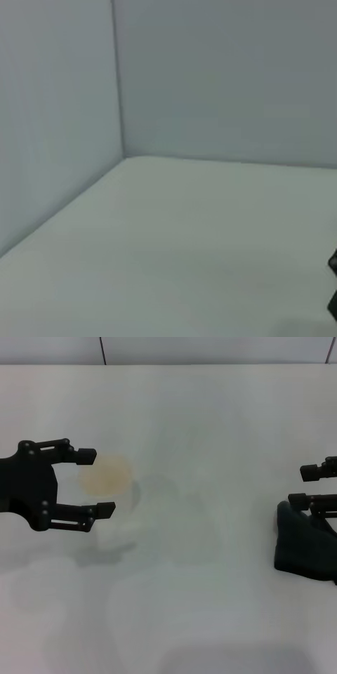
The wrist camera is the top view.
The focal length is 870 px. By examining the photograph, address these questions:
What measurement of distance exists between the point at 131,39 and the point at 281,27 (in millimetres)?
157

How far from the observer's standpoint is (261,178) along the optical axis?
910 mm

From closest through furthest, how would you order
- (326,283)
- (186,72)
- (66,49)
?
(326,283)
(66,49)
(186,72)

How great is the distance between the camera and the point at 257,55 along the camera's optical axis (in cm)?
89.0

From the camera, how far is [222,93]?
0.918 meters

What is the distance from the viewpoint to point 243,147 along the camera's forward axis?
0.939m

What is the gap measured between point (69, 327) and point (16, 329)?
0.127 ft

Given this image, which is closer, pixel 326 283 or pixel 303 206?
pixel 326 283

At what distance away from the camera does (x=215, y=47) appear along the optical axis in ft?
2.952

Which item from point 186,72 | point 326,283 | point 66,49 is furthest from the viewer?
point 186,72

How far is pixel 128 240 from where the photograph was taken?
776 mm

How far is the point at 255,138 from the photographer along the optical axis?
93.0 cm

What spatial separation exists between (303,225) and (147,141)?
0.240m

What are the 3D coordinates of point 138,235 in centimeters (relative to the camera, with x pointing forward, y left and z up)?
(78.5, 2.7, -6.1)

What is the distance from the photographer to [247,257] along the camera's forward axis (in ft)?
2.418

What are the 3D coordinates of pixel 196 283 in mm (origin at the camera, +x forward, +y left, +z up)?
(694, -23, -92)

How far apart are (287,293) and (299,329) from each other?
0.182 feet

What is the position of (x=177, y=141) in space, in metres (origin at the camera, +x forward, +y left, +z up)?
(0.957, -0.009, 0.030)

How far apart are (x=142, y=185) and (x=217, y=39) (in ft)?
0.545

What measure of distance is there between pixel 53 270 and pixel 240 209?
0.203 metres

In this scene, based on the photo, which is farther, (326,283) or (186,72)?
(186,72)

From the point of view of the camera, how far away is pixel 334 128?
90.3cm
